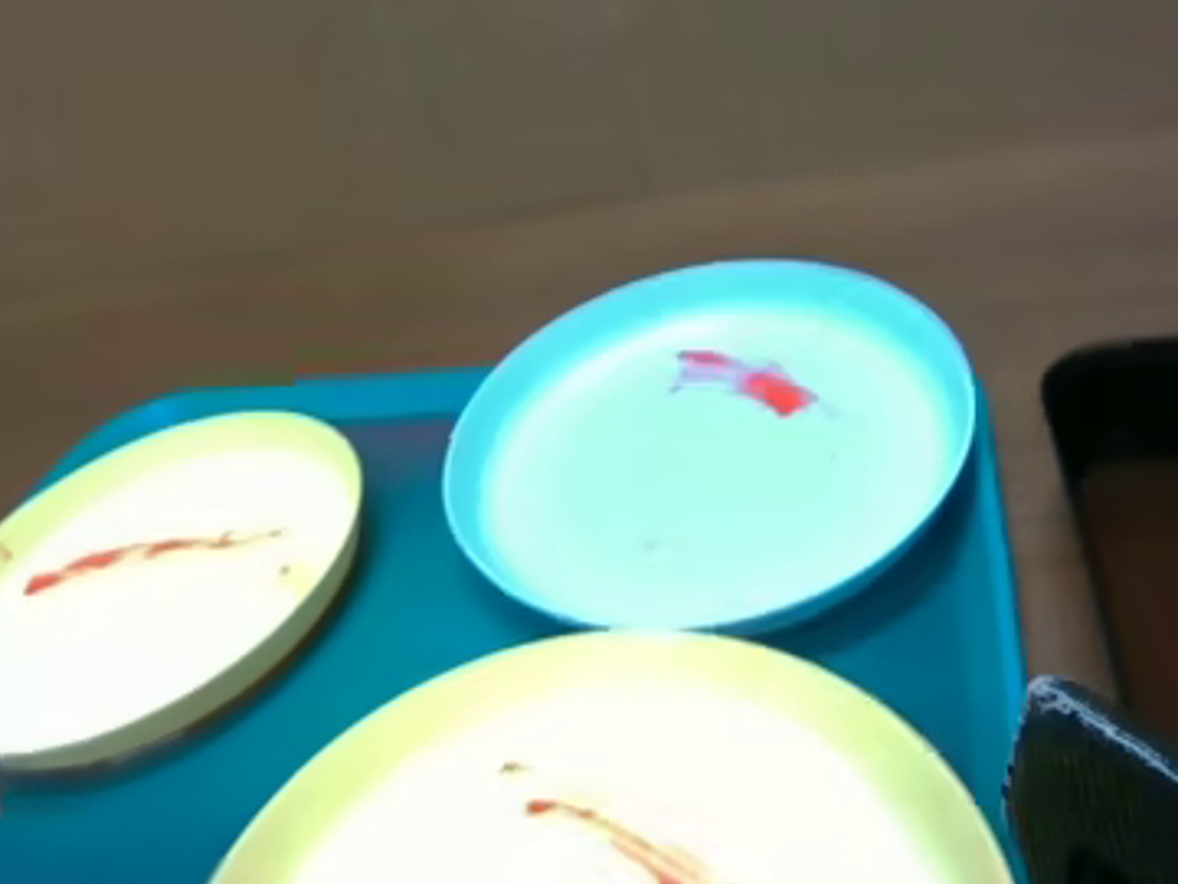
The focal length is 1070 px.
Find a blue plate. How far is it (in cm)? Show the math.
Location: (711, 450)
Edges: (449, 446), (970, 446)
Span in the image = 970 - 449 = 521 px
True span: about 18.4 cm
Distance from the camera = focal length * true span / span in the image = 1070 * 18.4 / 521 = 37.8 cm
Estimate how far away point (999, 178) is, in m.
0.537
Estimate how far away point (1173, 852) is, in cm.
7.3
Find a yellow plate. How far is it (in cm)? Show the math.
Location: (623, 784)
Edges: (289, 784), (960, 784)
Span in the image = 960 - 289 = 671 px
True span: about 17.1 cm
Distance from the camera = focal length * true span / span in the image = 1070 * 17.1 / 671 = 27.3 cm
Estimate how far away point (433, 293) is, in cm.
61.3
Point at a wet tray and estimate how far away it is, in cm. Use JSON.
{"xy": [106, 839], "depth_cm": 32.4}
